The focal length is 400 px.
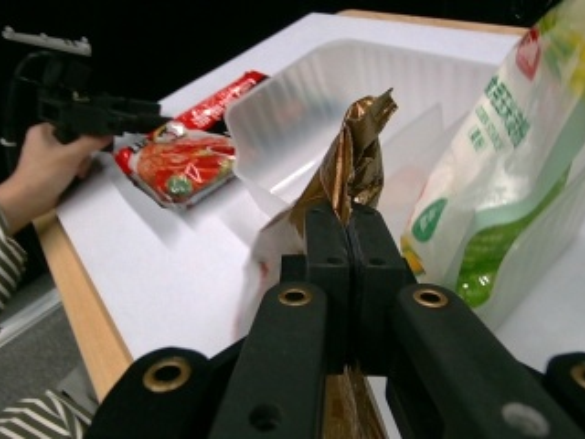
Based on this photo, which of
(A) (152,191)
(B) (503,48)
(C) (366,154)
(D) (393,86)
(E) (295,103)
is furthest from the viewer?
(B) (503,48)

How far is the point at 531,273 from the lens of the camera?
0.202 meters

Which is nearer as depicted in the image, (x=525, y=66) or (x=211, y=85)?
(x=525, y=66)

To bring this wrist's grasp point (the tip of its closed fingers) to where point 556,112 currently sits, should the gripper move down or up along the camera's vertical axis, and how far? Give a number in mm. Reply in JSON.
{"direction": "up", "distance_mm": 44}

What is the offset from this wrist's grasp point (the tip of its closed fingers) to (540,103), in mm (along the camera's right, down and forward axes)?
(89, -54, 46)

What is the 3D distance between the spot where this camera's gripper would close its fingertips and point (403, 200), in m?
0.144

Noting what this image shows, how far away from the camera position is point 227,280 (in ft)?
1.008

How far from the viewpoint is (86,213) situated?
1.432 ft

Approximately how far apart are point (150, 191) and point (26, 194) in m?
0.155

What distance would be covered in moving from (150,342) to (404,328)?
0.851 ft

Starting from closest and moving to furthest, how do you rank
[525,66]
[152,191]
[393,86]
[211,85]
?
[525,66]
[393,86]
[152,191]
[211,85]

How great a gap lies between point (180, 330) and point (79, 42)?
319 millimetres

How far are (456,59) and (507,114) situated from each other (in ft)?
0.280

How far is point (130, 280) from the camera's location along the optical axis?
13.36 inches

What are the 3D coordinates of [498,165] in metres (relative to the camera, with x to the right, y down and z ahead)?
(0.091, -0.024, 0.172)

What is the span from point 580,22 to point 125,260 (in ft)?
1.159

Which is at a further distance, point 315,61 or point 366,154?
point 315,61

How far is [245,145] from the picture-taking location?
1.076 ft

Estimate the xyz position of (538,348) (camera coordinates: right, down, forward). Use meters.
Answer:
(0.132, 0.069, 0.207)

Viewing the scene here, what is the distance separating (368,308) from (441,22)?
577 millimetres

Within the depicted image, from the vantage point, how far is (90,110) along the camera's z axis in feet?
1.385

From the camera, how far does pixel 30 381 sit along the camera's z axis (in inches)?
46.37

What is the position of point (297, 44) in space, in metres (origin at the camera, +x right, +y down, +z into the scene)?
(0.007, -0.262, 0.596)

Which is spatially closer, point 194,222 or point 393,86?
point 393,86

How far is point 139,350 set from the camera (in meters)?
0.286

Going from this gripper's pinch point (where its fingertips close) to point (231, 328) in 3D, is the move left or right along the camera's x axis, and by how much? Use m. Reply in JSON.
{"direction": "left", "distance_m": 0.054}

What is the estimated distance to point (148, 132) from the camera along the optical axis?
0.469 metres
